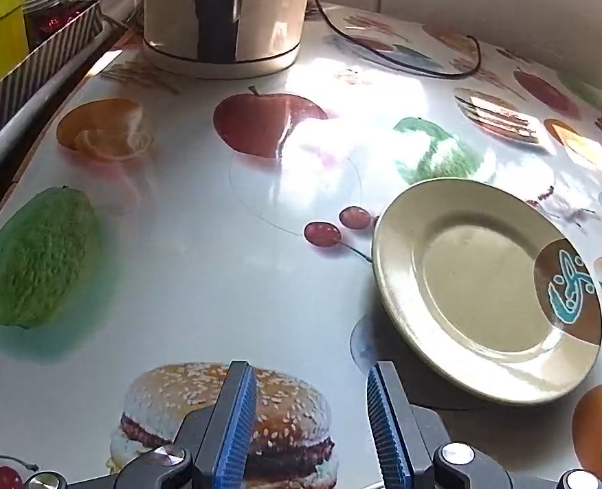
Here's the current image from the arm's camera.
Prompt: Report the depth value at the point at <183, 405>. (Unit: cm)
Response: 16.4 cm

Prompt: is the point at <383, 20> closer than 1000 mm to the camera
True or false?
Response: true

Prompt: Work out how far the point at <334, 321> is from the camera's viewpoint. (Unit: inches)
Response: 7.9 in

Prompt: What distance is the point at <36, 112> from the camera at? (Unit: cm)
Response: 29.4 cm

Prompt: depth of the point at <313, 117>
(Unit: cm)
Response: 30.3 cm

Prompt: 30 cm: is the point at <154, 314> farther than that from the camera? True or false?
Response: false

